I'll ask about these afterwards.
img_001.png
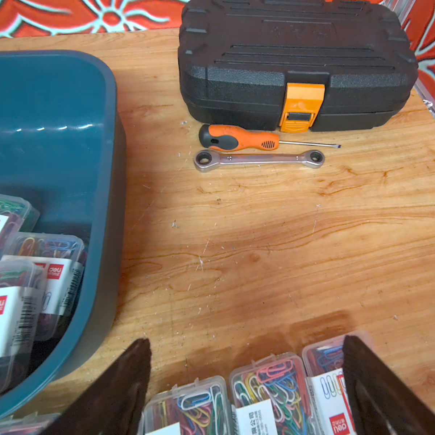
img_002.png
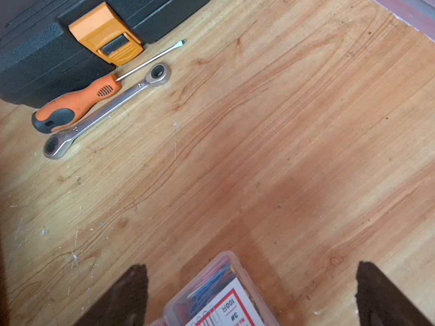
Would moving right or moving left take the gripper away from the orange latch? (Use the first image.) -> left
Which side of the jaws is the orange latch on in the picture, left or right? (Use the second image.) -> left
